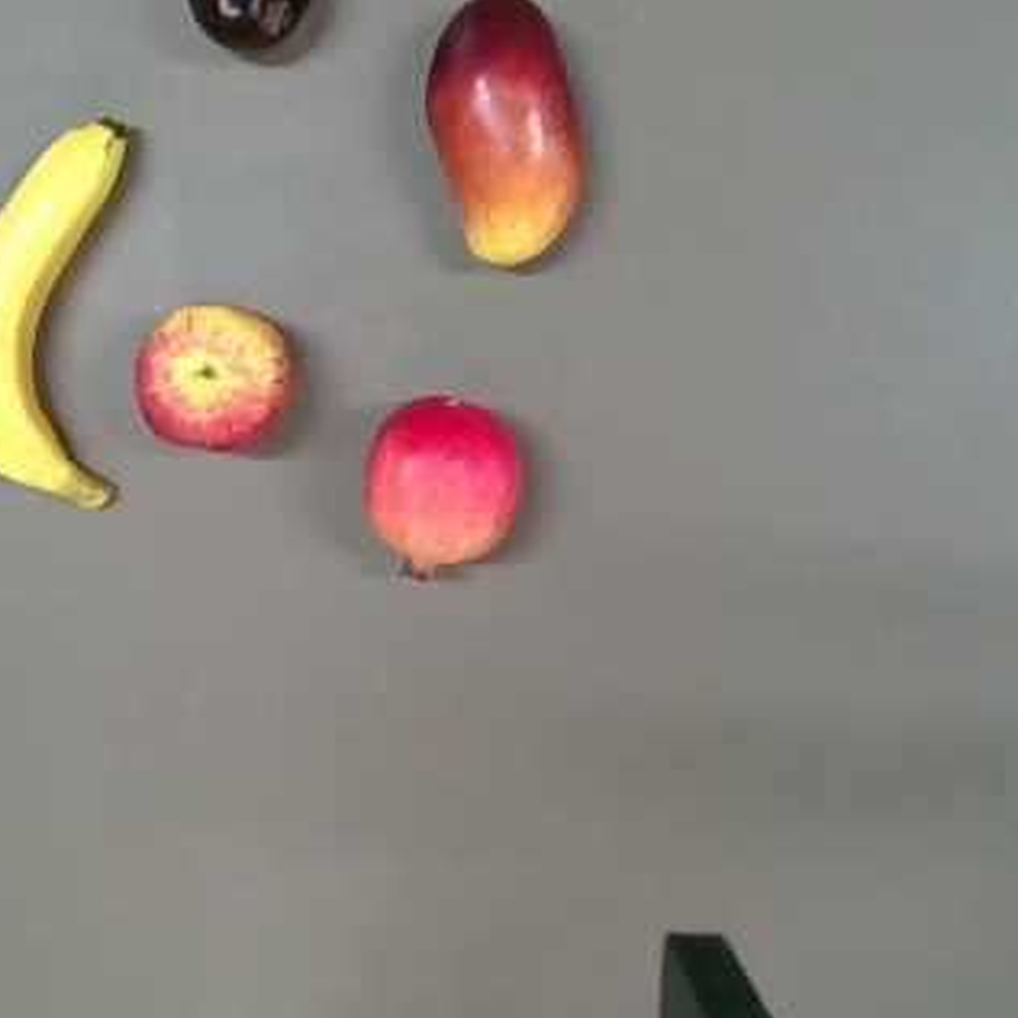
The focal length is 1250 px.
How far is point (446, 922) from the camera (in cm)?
66.4
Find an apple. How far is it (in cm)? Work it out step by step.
Location: (214, 359)
Opposite edges: (136, 375), (291, 375)
Size in the image = 291 − 136 = 155 px
Real size ≈ 7.2 cm
Distance = focal length × real size ÷ size in the image = 1250 × 7.2 ÷ 155 = 58.1 cm
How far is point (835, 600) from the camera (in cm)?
62.3
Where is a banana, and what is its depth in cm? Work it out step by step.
Location: (33, 236)
Opposite edges: (27, 485), (42, 154)
Size in the image = √((42 − 27)² + (485 − 154)²) = 331 px
Real size ≈ 16.3 cm
Distance = focal length × real size ÷ size in the image = 1250 × 16.3 ÷ 331 = 61.6 cm
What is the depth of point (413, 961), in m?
0.67
